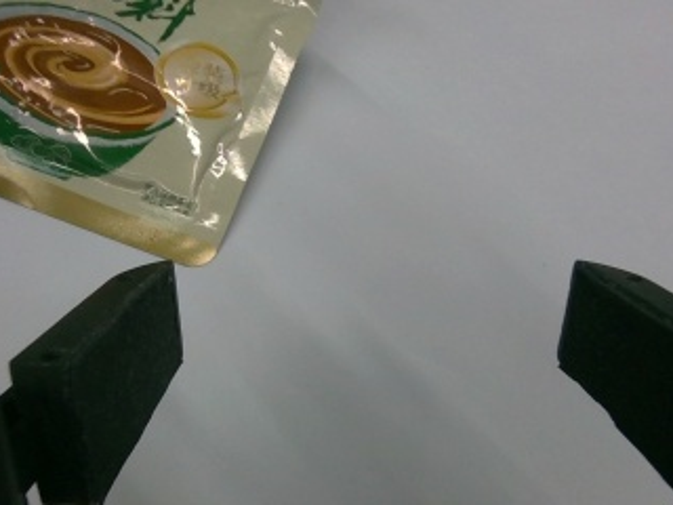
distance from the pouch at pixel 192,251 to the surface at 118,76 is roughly 6.7 cm
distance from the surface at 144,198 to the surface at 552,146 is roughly 17.2 cm
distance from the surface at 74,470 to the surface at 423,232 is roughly 13.2 cm
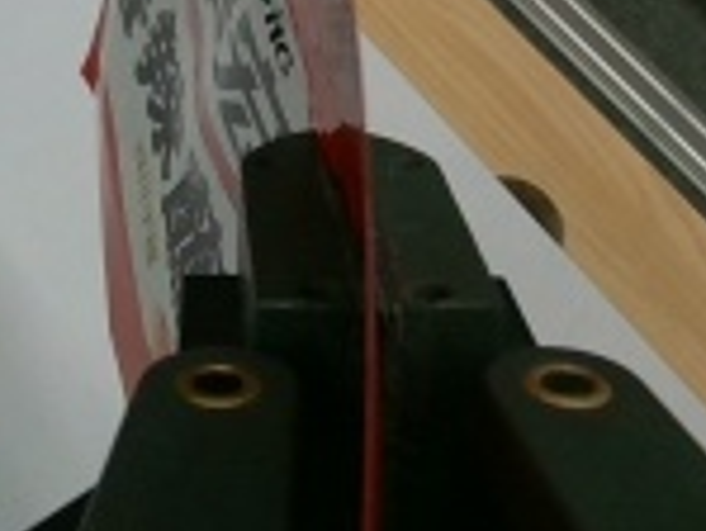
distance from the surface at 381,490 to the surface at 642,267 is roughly 44.1 cm
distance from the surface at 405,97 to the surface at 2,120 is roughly 18.4 cm
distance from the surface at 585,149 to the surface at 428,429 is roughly 45.9 cm
